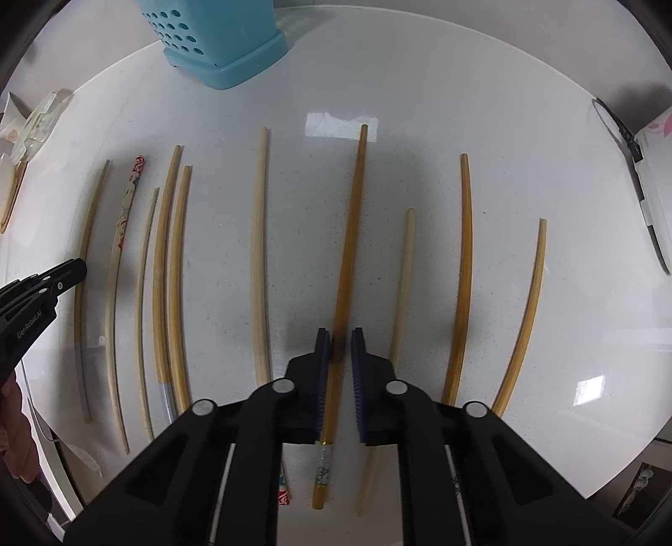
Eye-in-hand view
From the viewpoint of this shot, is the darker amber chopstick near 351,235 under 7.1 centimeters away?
No.

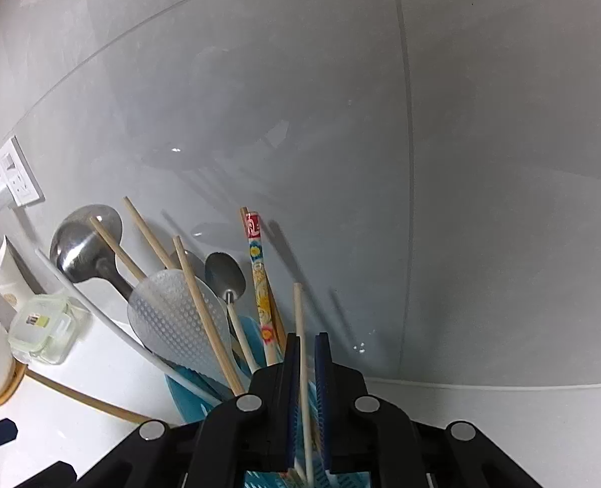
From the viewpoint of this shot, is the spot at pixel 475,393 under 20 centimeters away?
No.

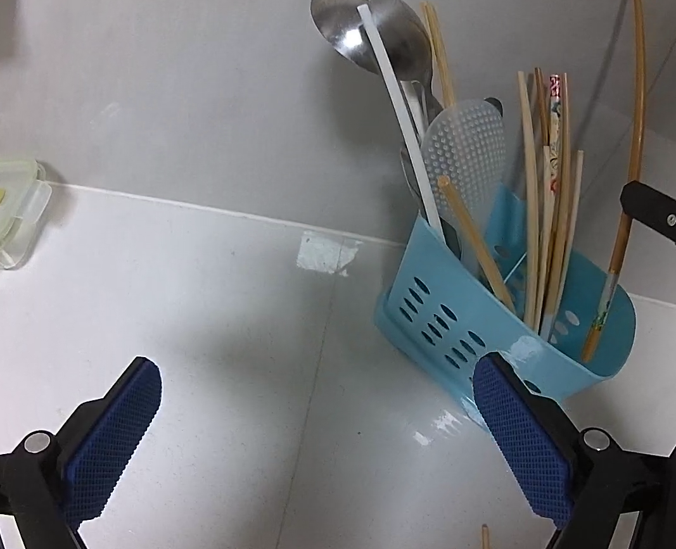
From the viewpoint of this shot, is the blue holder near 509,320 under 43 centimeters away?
Yes.

